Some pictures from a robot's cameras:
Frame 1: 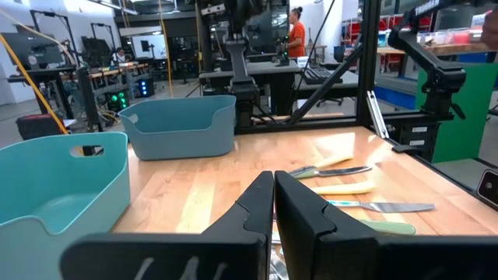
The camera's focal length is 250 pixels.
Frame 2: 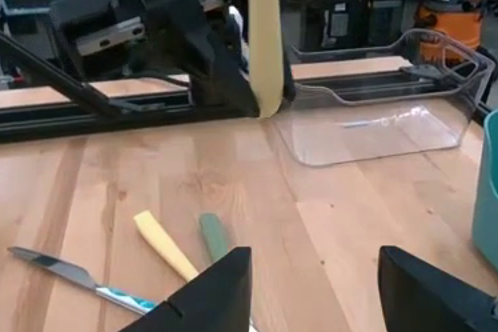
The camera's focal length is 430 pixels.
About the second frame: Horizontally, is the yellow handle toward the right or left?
left
